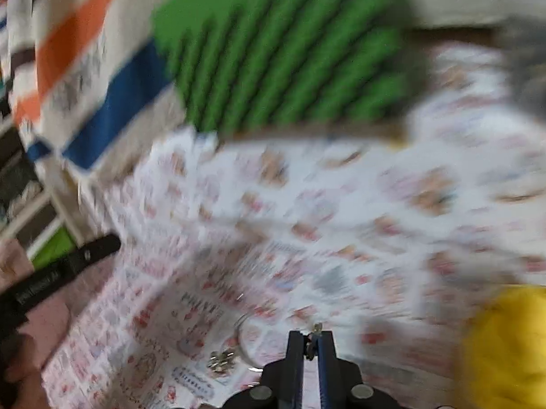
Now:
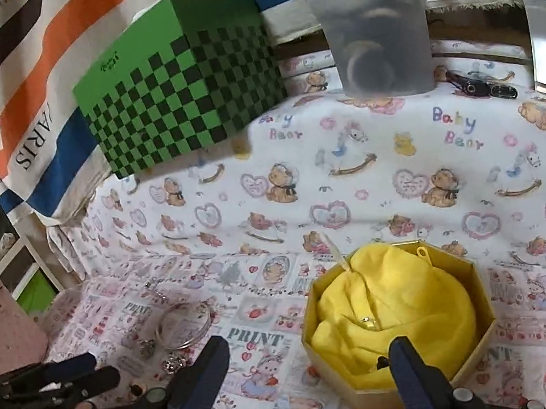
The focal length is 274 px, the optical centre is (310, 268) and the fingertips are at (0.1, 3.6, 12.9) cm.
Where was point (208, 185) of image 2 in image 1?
[330, 170]
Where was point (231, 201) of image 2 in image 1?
[357, 195]
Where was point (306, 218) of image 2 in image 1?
[449, 235]
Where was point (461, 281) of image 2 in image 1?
out of view
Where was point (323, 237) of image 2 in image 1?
[454, 259]
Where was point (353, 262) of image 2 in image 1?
[506, 303]
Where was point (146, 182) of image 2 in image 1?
[234, 148]
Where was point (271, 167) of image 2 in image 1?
[430, 170]
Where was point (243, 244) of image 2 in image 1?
[349, 245]
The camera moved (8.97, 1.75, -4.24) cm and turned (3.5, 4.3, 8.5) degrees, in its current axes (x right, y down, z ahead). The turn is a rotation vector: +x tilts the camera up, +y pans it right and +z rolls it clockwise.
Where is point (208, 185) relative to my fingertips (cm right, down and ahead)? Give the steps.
Same point in image 1: (330, 170)
Lens distortion: too large to triangulate
Estimated depth ≈ 24.4 cm
Right of the camera ≈ -9.9 cm
Down from the camera ≈ -8.0 cm
Offset = (right, down, depth) - fingertips = (-9.9, -8.0, 24.4) - (0.1, 3.6, 12.9) = (-10.0, -11.6, 11.5) cm
Between the fingers? no
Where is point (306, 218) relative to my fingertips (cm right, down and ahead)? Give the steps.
Same point in image 1: (449, 235)
Lens distortion: too large to triangulate
Estimated depth ≈ 24.1 cm
Right of the camera = (x - centre x) · depth / focal length = (306 - 310) · 24.1 / 274 = -0.4 cm
Down from the camera = (y - centre y) · depth / focal length = (218 - 268) · 24.1 / 274 = -4.4 cm
Offset = (right, down, depth) - fingertips = (-0.4, -4.4, 24.1) - (0.1, 3.6, 12.9) = (-0.5, -8.0, 11.2) cm
Between the fingers? no
